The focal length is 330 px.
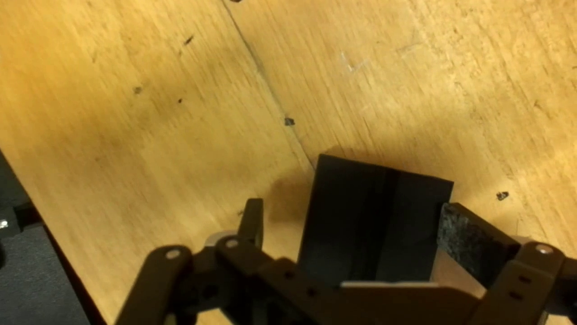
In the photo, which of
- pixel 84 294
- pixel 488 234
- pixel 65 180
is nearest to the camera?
pixel 488 234

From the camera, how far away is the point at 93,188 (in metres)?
0.179

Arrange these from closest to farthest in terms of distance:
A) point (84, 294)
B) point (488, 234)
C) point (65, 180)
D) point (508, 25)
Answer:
point (488, 234) < point (508, 25) < point (65, 180) < point (84, 294)

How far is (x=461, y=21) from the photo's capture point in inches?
6.29

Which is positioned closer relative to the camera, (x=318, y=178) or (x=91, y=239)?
(x=318, y=178)

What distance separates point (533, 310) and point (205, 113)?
150 millimetres

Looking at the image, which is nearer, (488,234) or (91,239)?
(488,234)

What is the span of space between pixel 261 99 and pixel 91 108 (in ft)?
0.295

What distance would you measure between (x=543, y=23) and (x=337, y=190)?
12.6 centimetres

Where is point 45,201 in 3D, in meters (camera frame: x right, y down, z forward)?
(-0.134, 0.021, 0.181)

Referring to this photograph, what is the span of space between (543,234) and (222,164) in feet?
0.548

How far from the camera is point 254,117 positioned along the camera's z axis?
17.0cm

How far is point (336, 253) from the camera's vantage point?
16.3 centimetres

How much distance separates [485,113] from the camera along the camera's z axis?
163mm

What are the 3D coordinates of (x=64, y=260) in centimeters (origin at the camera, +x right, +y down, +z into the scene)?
(-19.0, 8.1, 27.9)

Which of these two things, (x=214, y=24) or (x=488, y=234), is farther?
(x=214, y=24)

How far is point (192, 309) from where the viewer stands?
10.9 centimetres

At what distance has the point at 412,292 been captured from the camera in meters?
0.092

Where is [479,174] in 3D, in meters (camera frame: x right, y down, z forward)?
(0.095, 0.005, 0.166)

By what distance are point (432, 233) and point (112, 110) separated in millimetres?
174

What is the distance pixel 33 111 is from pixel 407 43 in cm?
19.7

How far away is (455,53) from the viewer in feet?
0.529

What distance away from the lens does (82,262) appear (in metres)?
0.183
